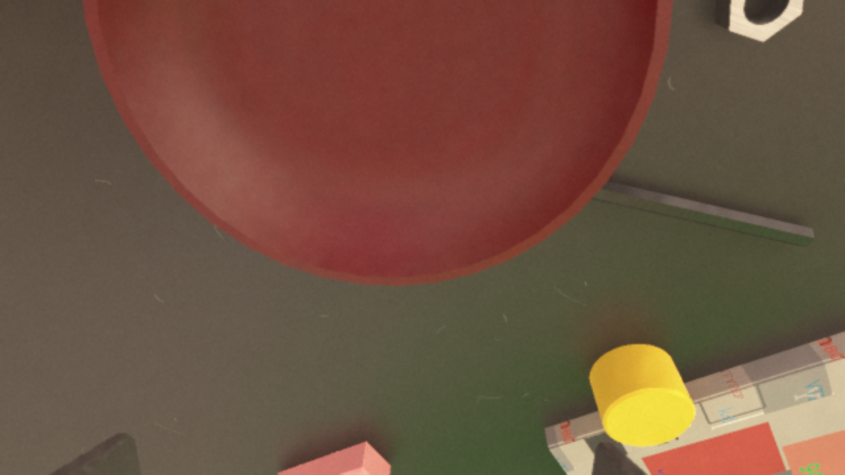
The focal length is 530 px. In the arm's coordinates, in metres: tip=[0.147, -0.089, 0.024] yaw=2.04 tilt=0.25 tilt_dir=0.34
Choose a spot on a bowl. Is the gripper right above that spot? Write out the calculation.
Bowl: at (383, 120)
Going straight down, the gripper lands at: (396, 245)
Gap right in the image ≈ -0.003 m
Gap up in the image ≈ 0.045 m
Image right, in the arm's axes = (cos(yaw), sin(yaw)) = (cos(2.04), sin(2.04)) = (-0.452, 0.892)
Image up, in the arm's axes = (-sin(yaw), cos(yaw)) = (-0.892, -0.452)
Move = gap right × image right + gap up × image up = -0.003 × (-0.452, 0.892) + 0.045 × (-0.892, -0.452) = (-0.039, -0.023) m
New position = tip + move = (0.147, -0.089) + (-0.039, -0.023) = (0.108, -0.112) m
Length of the move = √((-0.039)² + (-0.023)²) = 0.045 m
Lined up (within 0.02 m)? 0.045 ≥ 0.02, so no
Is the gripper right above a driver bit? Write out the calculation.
Driver bit: at (704, 214)
Going straight down, the gripper lands at: (396, 245)
Gap right in the image ≈ 0.093 m
Gap up in the image ≈ 0.019 m
Image right, in the arm's axes = (cos(yaw), sin(yaw)) = (cos(2.04), sin(2.04)) = (-0.452, 0.892)
Image up, in the arm's axes = (-sin(yaw), cos(yaw)) = (-0.892, -0.452)
Move = gap right × image right + gap up × image up = 0.093 × (-0.452, 0.892) + 0.019 × (-0.892, -0.452) = (-0.059, 0.074) m
New position = tip + move = (0.147, -0.089) + (-0.059, 0.074) = (0.088, -0.015) m
Length of the move = √((-0.059)² + 0.074²) = 0.095 m
Lined up (within 0.02 m)? 0.095 ≥ 0.02, so no
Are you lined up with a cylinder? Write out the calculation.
Cylinder: at (641, 396)
Going straight down, the gripper lands at: (396, 245)
Gap right in the image ≈ 0.084 m
Gap up in the image ≈ -0.043 m
Image right, in the arm's axes = (cos(yaw), sin(yaw)) = (cos(2.04), sin(2.04)) = (-0.452, 0.892)
Image up, in the arm's axes = (-sin(yaw), cos(yaw)) = (-0.892, -0.452)
Move = gap right × image right + gap up × image up = 0.084 × (-0.452, 0.892) + (-0.043) × (-0.892, -0.452) = (0.000, 0.094) m
New position = tip + move = (0.147, -0.089) + (0.000, 0.094) = (0.147, 0.005) m
Length of the move = √(0.000² + 0.094²) = 0.094 m
Lined up (within 0.02 m)? 0.094 ≥ 0.02, so no
